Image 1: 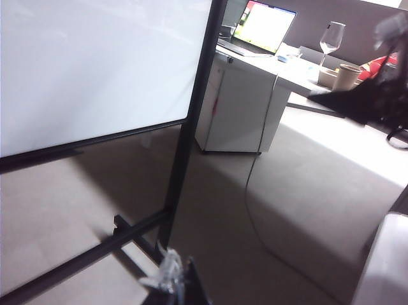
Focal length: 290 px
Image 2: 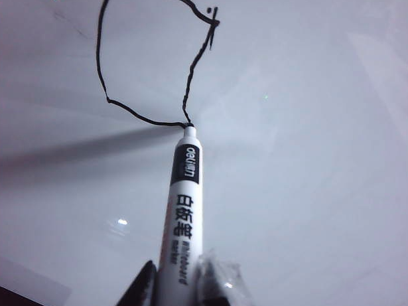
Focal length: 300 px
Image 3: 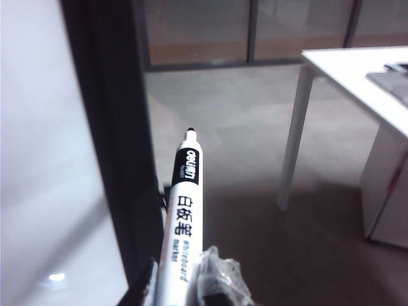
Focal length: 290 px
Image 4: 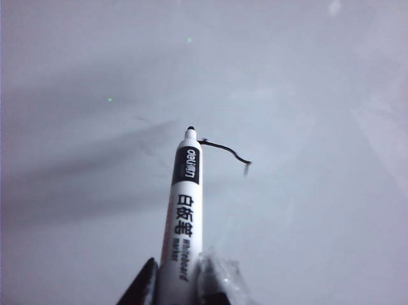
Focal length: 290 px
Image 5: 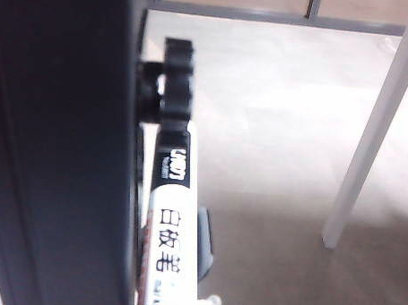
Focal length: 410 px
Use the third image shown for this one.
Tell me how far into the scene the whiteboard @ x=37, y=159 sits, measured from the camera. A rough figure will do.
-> 0.2 m
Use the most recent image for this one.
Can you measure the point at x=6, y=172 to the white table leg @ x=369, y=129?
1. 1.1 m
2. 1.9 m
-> 1
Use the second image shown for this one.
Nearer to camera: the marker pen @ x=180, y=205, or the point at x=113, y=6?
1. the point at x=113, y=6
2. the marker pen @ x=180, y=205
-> 2
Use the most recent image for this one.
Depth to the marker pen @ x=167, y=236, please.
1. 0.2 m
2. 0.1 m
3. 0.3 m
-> 2
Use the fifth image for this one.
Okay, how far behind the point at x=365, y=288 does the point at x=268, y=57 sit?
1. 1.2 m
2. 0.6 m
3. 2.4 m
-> 1
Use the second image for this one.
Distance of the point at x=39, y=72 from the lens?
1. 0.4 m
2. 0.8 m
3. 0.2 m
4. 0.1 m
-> 3
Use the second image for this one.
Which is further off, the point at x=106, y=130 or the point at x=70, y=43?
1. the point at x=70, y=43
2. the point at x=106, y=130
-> 2
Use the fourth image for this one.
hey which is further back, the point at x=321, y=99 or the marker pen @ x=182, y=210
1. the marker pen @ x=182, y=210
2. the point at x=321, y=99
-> 2
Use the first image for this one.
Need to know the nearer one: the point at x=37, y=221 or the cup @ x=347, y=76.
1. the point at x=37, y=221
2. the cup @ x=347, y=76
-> 2
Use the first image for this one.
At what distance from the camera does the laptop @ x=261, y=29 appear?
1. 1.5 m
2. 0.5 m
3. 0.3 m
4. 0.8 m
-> 1
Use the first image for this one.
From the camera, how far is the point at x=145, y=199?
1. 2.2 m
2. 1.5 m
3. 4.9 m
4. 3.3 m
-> 2
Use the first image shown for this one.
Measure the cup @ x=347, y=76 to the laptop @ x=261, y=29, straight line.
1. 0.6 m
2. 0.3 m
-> 1
